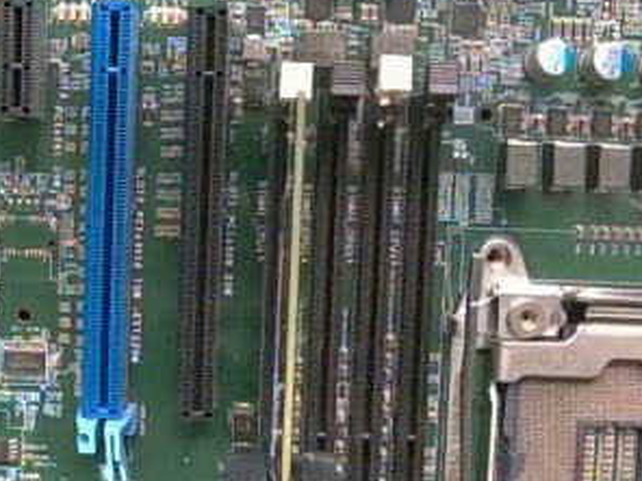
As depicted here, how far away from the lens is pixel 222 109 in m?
0.184

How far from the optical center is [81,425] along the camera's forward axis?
181mm

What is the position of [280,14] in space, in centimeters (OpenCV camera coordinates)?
(-0.9, -5.1, 18.8)

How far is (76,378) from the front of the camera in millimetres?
192

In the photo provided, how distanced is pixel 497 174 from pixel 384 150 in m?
0.027

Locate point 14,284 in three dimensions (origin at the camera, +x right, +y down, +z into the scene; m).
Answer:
(-0.069, 0.010, 0.188)

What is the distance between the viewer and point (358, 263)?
0.640 feet

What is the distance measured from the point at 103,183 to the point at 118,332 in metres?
0.033

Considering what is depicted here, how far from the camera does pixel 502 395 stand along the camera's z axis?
20.1 centimetres

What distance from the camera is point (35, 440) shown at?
0.631ft

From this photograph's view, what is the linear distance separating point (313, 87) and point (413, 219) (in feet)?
0.122

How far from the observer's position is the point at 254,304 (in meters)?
0.195

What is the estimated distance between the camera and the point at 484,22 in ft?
0.636

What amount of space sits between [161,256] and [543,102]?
0.305ft
